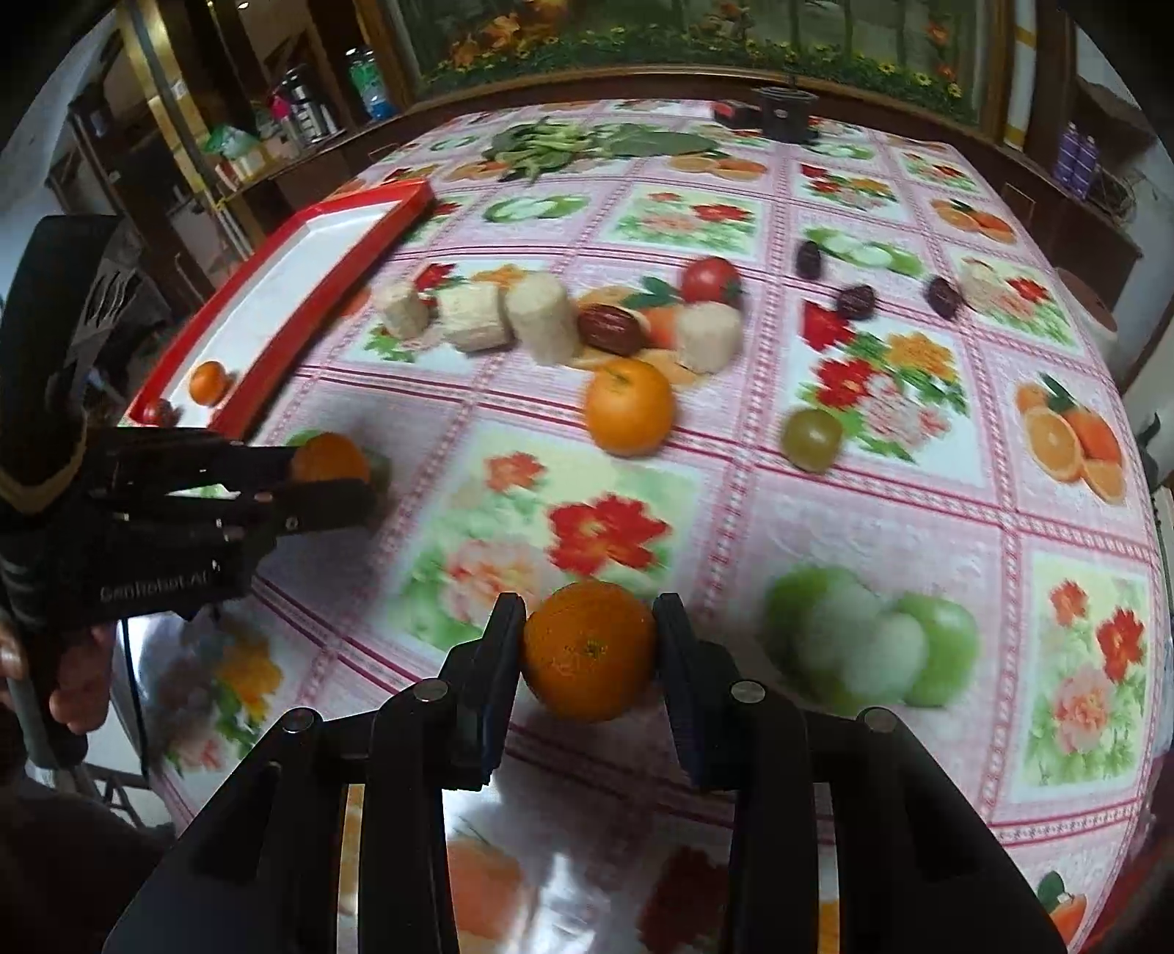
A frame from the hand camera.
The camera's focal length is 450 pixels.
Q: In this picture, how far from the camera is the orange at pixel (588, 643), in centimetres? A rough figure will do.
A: Seen from the camera, the orange at pixel (588, 643) lies at a depth of 10 centimetres.
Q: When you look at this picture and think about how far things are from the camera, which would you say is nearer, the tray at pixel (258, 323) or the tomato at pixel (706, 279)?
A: Checking the tray at pixel (258, 323) against the tomato at pixel (706, 279), the one with less depth is the tomato.
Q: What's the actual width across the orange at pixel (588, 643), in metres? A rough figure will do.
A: The width across the orange at pixel (588, 643) works out to 0.03 metres.
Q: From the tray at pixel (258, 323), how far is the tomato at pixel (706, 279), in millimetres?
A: The direct distance between the tray at pixel (258, 323) and the tomato at pixel (706, 279) works out to 355 millimetres.
